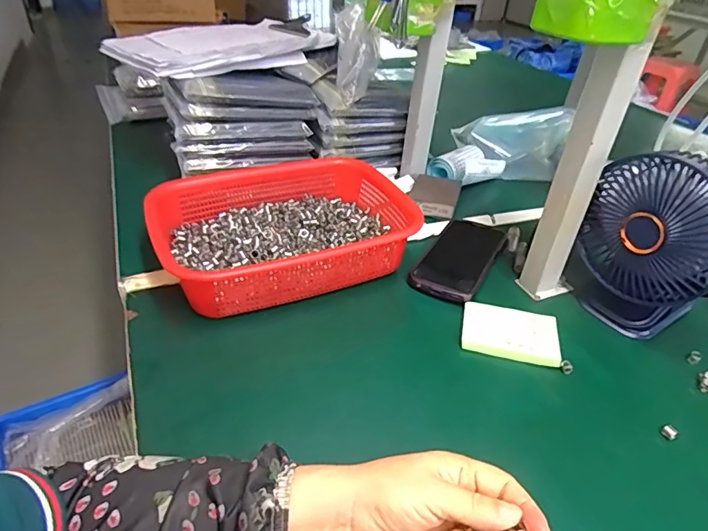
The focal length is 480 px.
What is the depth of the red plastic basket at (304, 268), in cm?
55.5
